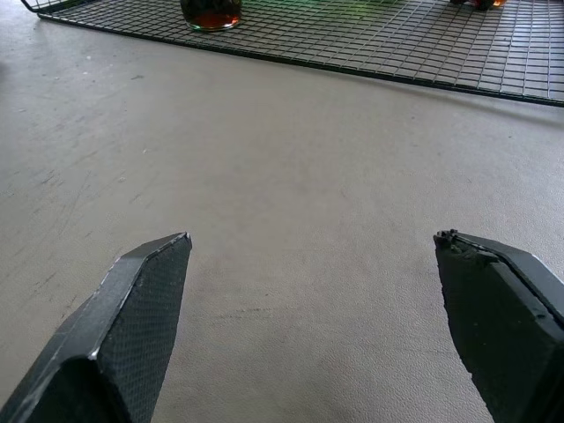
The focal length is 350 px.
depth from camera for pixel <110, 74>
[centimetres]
approximately 25.2 centimetres
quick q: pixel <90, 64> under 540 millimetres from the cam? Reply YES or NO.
YES
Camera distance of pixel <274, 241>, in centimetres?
approximately 13.5 centimetres
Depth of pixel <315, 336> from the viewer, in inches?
approximately 4.3 inches
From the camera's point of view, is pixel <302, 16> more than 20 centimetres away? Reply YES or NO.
YES
